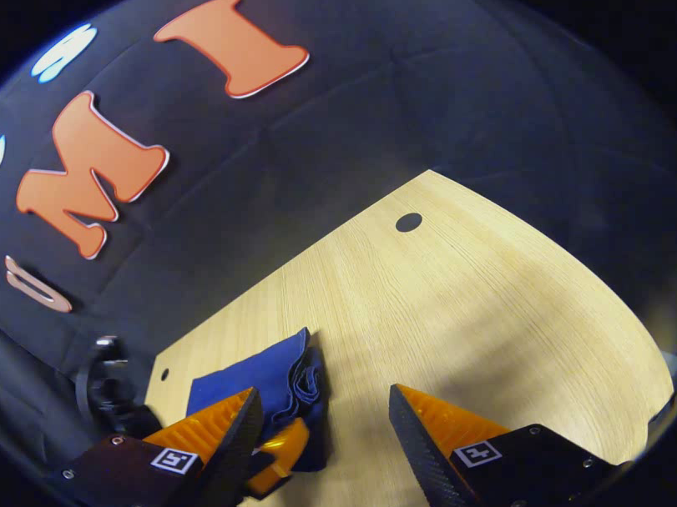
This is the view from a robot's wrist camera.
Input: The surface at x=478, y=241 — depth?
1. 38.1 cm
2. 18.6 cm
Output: 1. 38.1 cm
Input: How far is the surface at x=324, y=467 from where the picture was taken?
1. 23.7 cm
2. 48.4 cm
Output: 1. 23.7 cm
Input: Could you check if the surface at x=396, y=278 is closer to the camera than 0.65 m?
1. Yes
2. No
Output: 1. Yes
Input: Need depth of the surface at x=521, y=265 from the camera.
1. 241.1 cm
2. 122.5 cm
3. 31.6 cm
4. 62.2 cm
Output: 3. 31.6 cm
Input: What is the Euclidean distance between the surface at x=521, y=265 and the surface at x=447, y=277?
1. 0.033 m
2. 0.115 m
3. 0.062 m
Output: 2. 0.115 m
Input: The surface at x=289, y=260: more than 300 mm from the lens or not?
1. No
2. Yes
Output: 2. Yes
